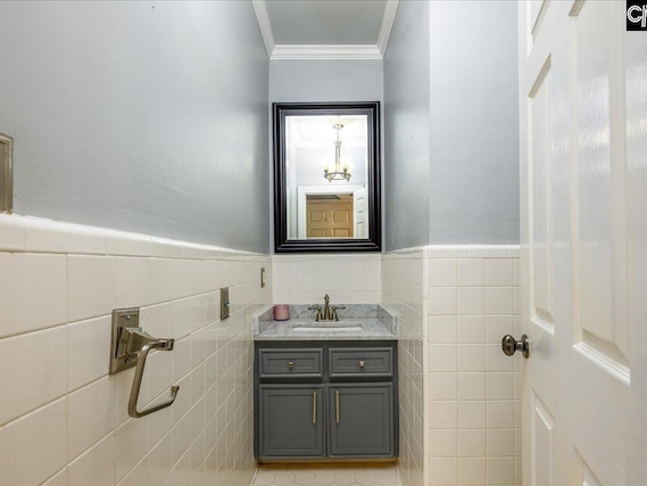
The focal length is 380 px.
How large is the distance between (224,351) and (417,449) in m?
0.92

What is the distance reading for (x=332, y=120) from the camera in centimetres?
274

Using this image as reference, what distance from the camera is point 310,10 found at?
230 cm

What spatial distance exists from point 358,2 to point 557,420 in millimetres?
2326

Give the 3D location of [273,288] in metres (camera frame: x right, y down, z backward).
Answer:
(-0.36, 0.33, -2.71)

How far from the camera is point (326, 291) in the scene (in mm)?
2715

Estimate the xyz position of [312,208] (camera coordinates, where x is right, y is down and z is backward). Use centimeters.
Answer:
(-8, -24, -273)

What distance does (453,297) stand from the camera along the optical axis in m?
1.47

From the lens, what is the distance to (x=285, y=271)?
8.92ft

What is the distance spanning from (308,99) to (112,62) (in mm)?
2131

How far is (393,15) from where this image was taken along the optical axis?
2263 millimetres

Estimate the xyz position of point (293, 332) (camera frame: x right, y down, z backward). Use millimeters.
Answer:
(-177, 536, -2264)

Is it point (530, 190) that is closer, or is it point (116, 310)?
point (116, 310)

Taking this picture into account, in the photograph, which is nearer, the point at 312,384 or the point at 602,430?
the point at 602,430

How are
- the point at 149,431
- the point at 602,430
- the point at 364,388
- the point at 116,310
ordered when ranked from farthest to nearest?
1. the point at 364,388
2. the point at 149,431
3. the point at 116,310
4. the point at 602,430

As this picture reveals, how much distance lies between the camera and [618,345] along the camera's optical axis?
56 centimetres

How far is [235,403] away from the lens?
5.63 ft

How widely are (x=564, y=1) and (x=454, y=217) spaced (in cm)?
84

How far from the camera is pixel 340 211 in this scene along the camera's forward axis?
8.94 ft

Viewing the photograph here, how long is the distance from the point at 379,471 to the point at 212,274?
1.65 metres

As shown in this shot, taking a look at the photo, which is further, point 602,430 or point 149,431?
point 149,431

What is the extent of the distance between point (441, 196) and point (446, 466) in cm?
103

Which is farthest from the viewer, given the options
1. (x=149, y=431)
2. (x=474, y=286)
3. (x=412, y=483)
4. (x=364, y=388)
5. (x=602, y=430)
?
(x=364, y=388)
